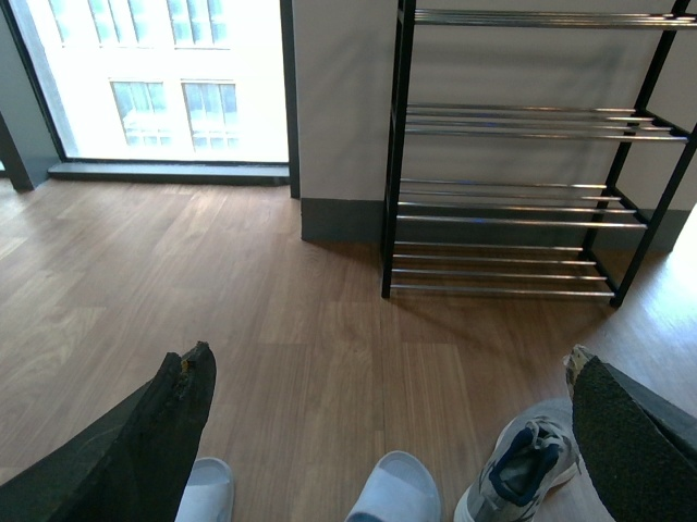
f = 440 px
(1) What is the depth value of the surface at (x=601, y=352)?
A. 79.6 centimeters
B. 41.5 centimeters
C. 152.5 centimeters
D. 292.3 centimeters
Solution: A.
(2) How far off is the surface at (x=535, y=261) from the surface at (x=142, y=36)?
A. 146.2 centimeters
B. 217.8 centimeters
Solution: A.
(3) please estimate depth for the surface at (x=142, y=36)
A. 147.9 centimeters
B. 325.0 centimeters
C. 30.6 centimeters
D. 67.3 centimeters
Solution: A.
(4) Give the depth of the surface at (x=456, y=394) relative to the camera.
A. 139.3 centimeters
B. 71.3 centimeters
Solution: B.
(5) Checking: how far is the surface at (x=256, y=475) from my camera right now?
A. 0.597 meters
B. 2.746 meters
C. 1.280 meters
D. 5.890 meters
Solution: A.
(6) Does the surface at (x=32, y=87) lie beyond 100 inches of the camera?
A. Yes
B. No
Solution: B.
